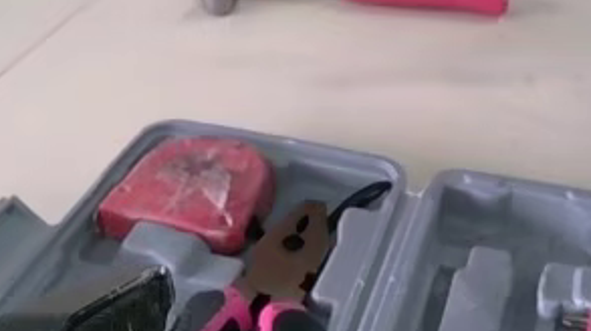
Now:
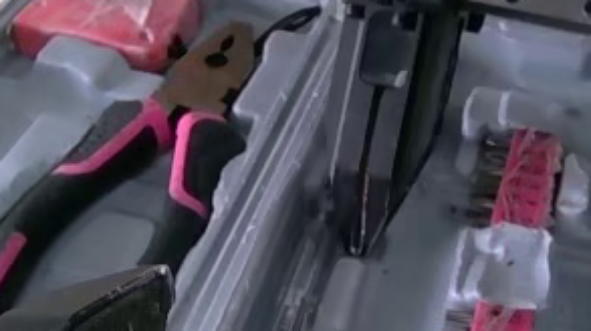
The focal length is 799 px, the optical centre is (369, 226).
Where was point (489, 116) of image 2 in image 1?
[563, 294]
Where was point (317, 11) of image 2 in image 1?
[387, 185]
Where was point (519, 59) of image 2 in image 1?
[587, 227]
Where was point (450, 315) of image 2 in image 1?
out of view
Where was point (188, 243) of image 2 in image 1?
out of view
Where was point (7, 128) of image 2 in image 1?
hidden
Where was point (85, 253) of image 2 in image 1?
out of view
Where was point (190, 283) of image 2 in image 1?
out of view
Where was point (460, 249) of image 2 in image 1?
out of view
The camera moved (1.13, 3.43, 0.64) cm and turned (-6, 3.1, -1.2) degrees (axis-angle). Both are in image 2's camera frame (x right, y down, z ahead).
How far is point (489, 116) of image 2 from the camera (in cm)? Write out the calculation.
Same point in image 1: (563, 294)
Lens distortion: small
Without the rotation = (563, 294) rotated by (6, -3.1, 1.2) degrees = (517, 213)
Disparity in y = 213 - 116 = 97 px
Pixels from centre = 213 - 226 = -13 px
Depth = (focal length * move down - pixels from centre * move ahead) / disparity = (799 * 3.43 - (-13) * 0.64) / 97 = (2740.57 - (-8.32)) / 97 = 2748.89 / 97 = 28.3 cm
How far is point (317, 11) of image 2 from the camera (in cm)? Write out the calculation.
Same point in image 1: (387, 185)
Lens distortion: small
Without the rotation = (387, 185) rotated by (6, -3.1, 1.2) degrees = (345, 100)
Disparity in y = 100 - 11 = 89 px
Pixels from centre = 100 - 226 = -126 px
Depth = (focal length * move down - pixels from centre * move ahead) / disparity = (799 * 3.43 - (-126) * 0.64) / 89 = (2740.57 - (-80.64)) / 89 = 2821.21 / 89 = 31.7 cm
